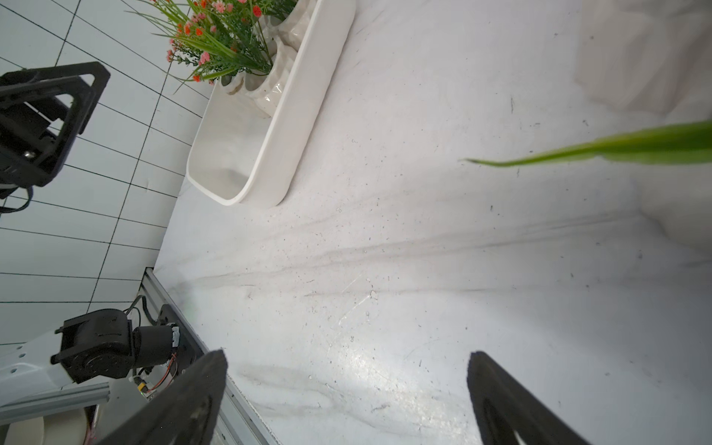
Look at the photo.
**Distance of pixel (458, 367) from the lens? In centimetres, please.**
roughly 19.7 cm

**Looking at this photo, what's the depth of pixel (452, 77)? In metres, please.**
roughly 0.257 m

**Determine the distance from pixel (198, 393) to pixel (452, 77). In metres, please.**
roughly 0.298 m

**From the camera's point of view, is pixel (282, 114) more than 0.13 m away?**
yes

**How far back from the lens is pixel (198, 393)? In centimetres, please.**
roughly 7.4 cm

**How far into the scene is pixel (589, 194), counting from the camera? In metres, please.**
roughly 0.177 m

